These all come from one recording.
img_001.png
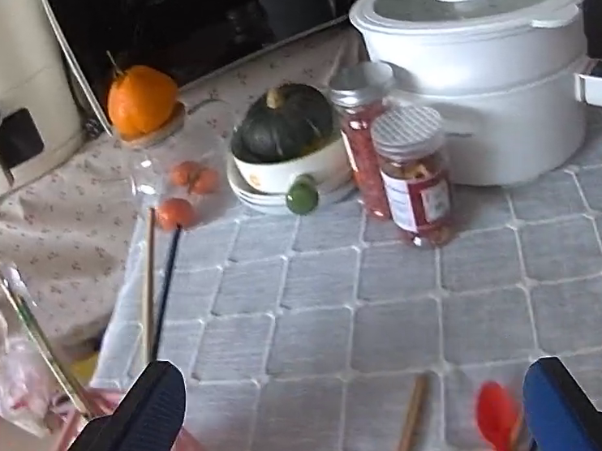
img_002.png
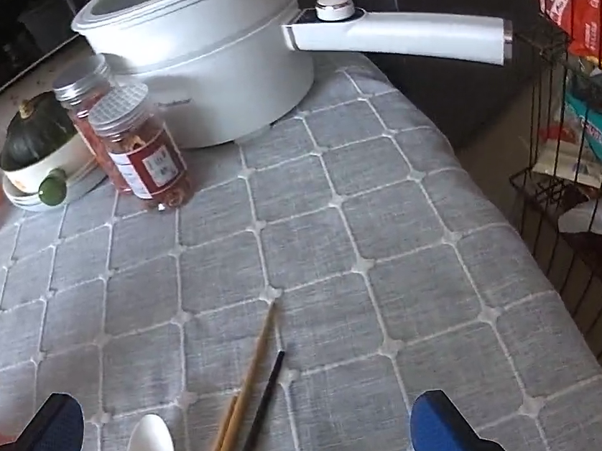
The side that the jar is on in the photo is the left.
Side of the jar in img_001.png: right.
